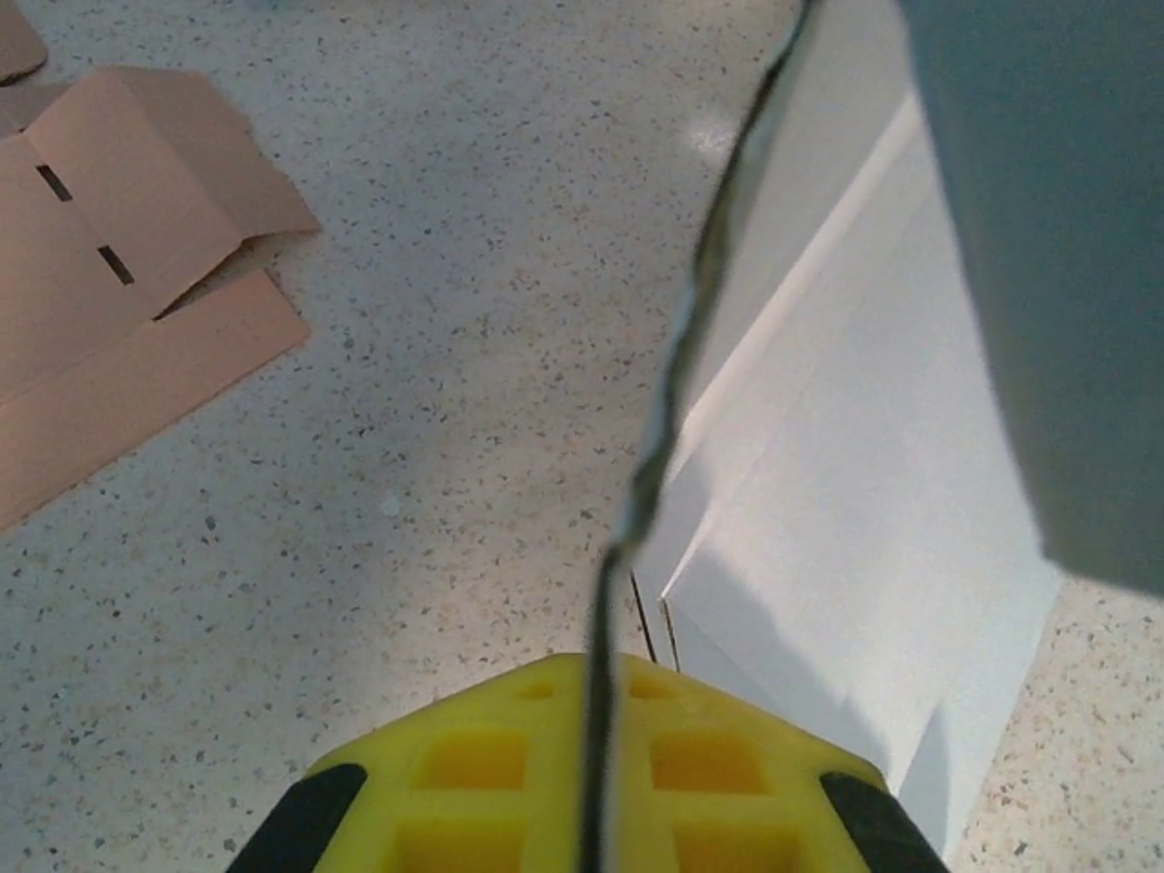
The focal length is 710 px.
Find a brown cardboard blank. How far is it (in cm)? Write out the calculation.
Position in the image: (139, 382)
Opposite edges: (103, 348), (156, 432)
Span in the image = √((156 − 103)² + (432 − 348)²) = 99 px
Real span ≈ 3.8 cm
Distance from the camera = focal length × real span ÷ span in the image = 710 × 3.8 ÷ 99 = 27.3 cm
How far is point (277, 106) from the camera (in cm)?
32.8
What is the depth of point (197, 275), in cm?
27.1
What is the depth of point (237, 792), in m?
0.22
